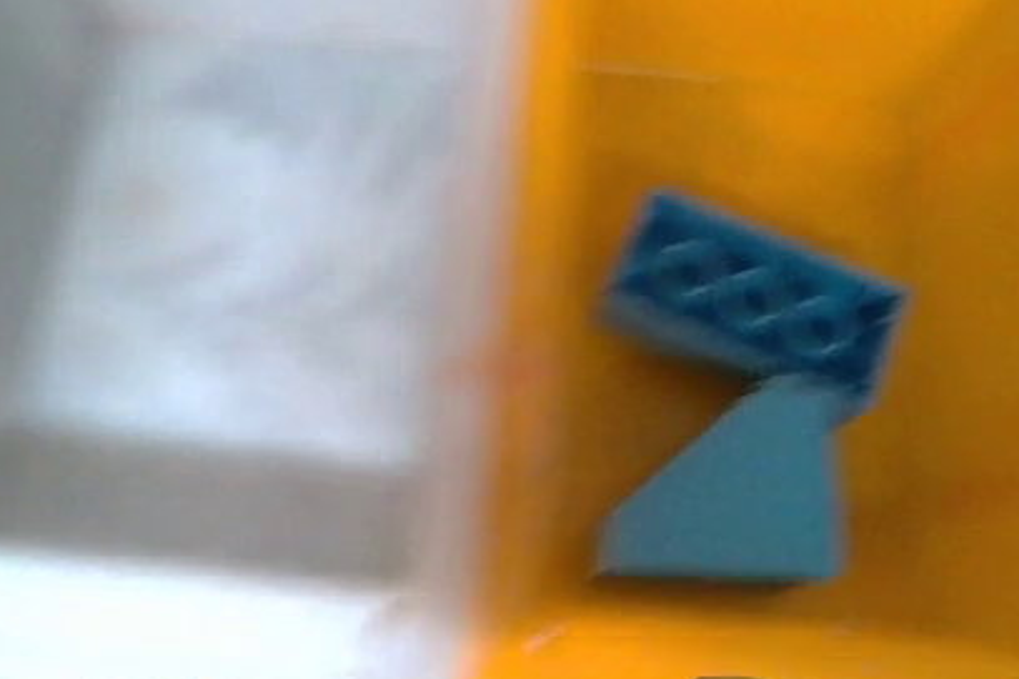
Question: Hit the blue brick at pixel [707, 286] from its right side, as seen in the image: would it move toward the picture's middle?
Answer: Yes

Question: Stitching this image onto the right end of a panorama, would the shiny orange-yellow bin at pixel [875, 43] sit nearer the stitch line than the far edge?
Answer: No

